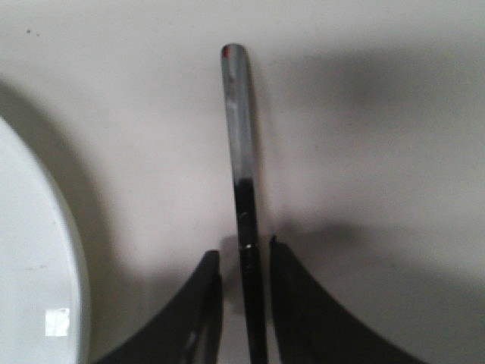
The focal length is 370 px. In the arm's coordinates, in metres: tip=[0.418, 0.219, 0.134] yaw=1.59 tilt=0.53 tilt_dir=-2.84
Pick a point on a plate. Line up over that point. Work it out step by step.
Plate: at (44, 302)
Going straight down, the gripper lands at: (252, 273)
Offset right in the image ≈ -0.073 m
Offset up in the image ≈ -0.010 m
Image right, in the arm's axes = (cos(yaw), sin(yaw)) = (cos(1.59), sin(1.59)) = (-0.019, 1.000)
Image up, in the arm's axes = (-sin(yaw), cos(yaw)) = (-1.000, -0.019)
Move = offset right × image right + offset up × image up = -0.073 × (-0.019, 1.000) + (-0.010) × (-1.000, -0.019) = (0.011, -0.073) m
Target = tip + move = (0.418, 0.219) + (0.011, -0.073) = (0.429, 0.146) m
Distance to move = √(0.011² + (-0.073)²) = 0.074 m
Already lined up (within 0.02 m)? 0.074 ≥ 0.02, so no
